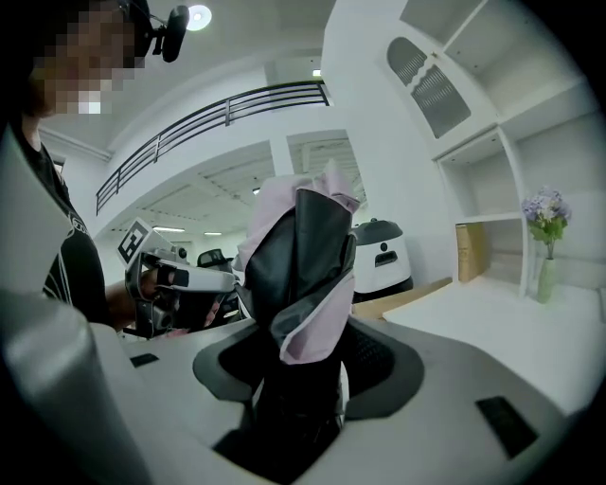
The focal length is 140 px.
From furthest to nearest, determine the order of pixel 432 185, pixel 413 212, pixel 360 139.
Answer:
pixel 360 139 → pixel 413 212 → pixel 432 185

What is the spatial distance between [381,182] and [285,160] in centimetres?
112.0

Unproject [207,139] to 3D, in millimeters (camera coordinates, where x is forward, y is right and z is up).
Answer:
(1548, -1379, 1491)

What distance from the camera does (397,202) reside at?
1088 millimetres

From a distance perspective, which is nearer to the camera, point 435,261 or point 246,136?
point 435,261

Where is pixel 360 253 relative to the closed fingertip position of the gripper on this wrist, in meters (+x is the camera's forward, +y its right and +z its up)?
(0.724, 0.347, -0.006)

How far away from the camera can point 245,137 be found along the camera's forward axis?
156.1cm

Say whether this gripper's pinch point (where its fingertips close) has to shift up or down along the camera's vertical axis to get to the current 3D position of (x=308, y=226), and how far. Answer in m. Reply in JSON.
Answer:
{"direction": "up", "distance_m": 0.063}

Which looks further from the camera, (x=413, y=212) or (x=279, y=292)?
(x=413, y=212)

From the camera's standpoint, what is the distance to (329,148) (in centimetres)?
230.4

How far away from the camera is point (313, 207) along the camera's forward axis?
0.086 m

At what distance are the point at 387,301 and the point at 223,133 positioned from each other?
2564 mm

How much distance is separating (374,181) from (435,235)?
860 millimetres

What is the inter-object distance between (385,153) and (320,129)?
1015 millimetres

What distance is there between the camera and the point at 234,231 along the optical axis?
4115 millimetres

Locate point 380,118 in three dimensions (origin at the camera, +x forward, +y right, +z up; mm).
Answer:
(917, 660, 1084)

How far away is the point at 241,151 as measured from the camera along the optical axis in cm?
165.2

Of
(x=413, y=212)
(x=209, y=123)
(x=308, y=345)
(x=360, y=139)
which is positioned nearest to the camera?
(x=308, y=345)

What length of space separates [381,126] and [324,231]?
148.9 centimetres

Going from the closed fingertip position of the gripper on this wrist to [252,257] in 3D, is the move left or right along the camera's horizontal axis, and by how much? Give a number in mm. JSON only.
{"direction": "left", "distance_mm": 26}

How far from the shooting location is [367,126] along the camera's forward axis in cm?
113.1

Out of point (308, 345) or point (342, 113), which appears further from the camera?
point (342, 113)

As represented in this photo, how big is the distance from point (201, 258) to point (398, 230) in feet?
6.387

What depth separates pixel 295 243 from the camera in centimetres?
8.3

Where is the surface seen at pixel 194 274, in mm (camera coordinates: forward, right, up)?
(163, -147, -41)

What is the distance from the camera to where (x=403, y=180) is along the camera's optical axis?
93.4 centimetres

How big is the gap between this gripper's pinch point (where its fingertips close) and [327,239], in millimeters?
63
